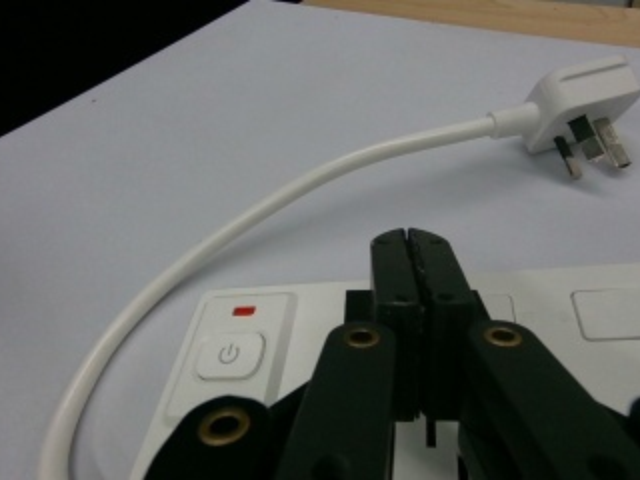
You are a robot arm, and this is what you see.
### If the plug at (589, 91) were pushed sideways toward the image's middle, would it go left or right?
Left

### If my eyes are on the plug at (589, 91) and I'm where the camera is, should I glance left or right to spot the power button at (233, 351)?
Left

